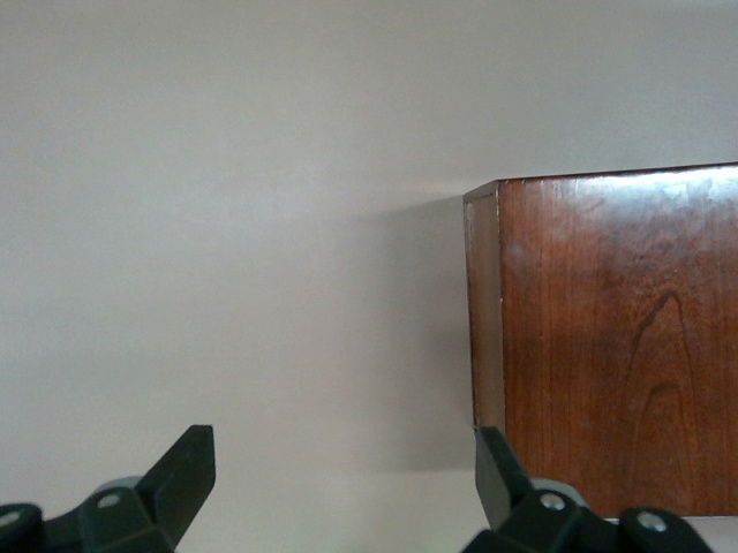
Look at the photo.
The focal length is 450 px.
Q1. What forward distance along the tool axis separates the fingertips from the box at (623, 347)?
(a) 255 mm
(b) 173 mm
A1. a

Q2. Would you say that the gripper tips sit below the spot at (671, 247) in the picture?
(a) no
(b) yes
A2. b

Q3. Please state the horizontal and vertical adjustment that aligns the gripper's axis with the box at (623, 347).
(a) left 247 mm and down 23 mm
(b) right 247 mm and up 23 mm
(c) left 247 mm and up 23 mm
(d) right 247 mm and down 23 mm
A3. d

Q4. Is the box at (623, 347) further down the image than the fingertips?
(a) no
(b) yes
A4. a

